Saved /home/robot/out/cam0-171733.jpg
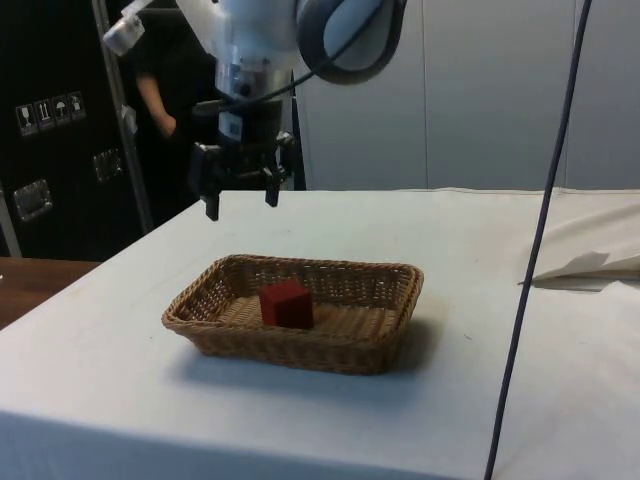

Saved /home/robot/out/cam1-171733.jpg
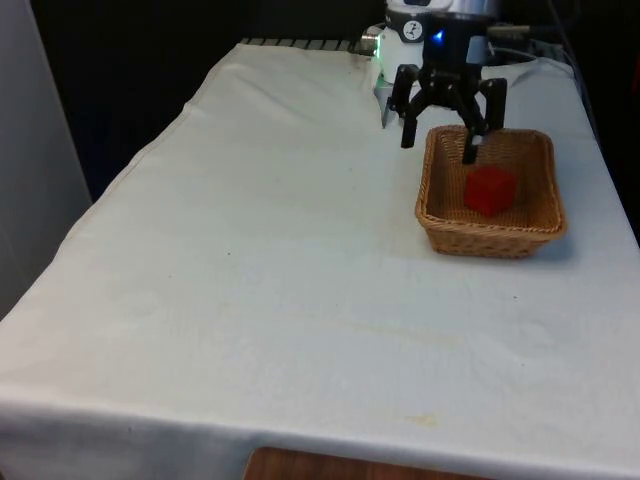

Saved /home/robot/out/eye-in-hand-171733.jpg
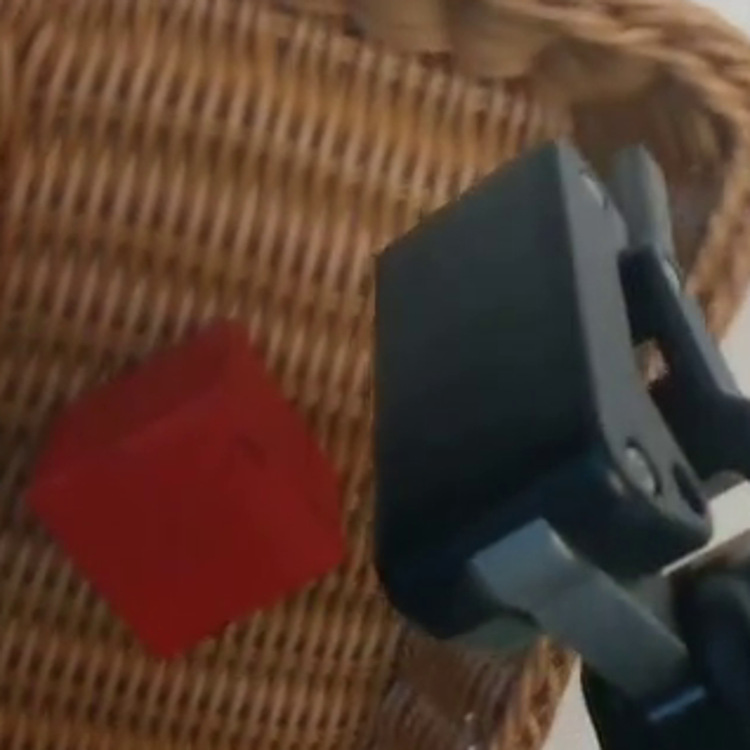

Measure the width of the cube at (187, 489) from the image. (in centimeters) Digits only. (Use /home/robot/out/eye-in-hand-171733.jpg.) 6.6
